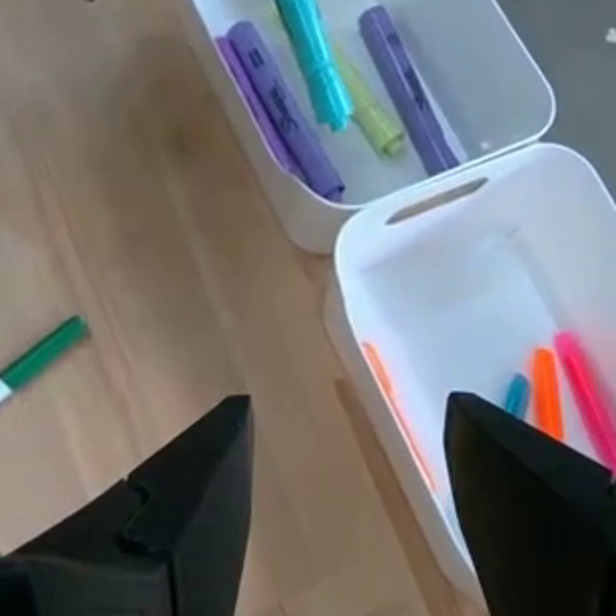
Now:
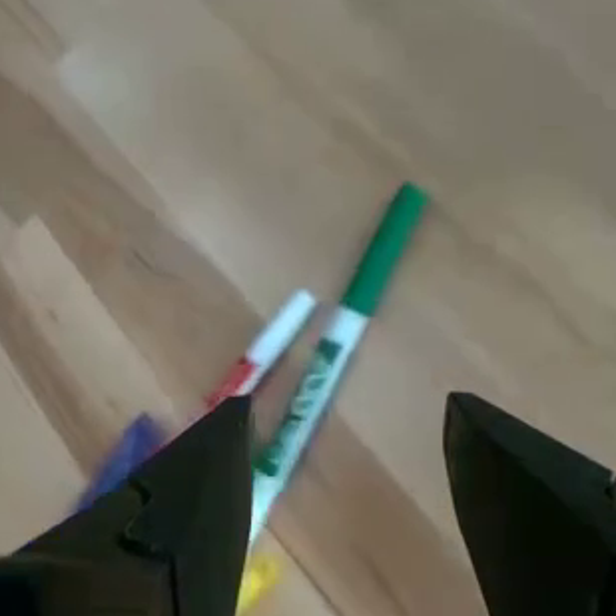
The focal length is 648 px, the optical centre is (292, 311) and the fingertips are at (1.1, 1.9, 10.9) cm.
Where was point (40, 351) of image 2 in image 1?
out of view
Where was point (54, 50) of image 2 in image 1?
out of view
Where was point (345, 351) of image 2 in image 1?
out of view
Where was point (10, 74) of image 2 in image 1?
out of view
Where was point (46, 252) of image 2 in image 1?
out of view
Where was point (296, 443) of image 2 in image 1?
out of view
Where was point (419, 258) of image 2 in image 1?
[64, 365]
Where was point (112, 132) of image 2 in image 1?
out of view
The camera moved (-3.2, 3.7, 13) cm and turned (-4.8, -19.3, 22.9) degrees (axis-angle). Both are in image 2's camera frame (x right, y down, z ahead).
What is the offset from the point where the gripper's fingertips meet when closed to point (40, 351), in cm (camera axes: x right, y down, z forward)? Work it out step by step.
Match in image 1: out of view, so can't triangulate
Depth: about 25.3 cm
Right of the camera = (x - centre x) * depth / focal length = (40 - 292) * 25.3 / 648 = -9.8 cm
Down from the camera = (y - centre y) * depth / focal length = (351 - 311) * 25.3 / 648 = 1.6 cm
From the fingertips = (right, down, depth) - fingertips = (-9.8, 1.6, 25.3) - (1.1, 1.9, 10.9) = (-10.9, -0.3, 14.4) cm
Would closing now pinch that exact spot? no
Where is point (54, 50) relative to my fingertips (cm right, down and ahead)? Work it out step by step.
Match in image 1: out of view, so can't triangulate
Depth: about 27.7 cm
Right of the camera = (x - centre x) * depth / focal length = (54 - 292) * 27.7 / 648 = -10.2 cm
Down from the camera = (y - centre y) * depth / focal length = (50 - 311) * 27.7 / 648 = -11.2 cm
From the fingertips = (right, down, depth) - fingertips = (-10.2, -11.2, 27.7) - (1.1, 1.9, 10.9) = (-11.3, -13.1, 16.8) cm
Would closing now pinch that exact spot? no
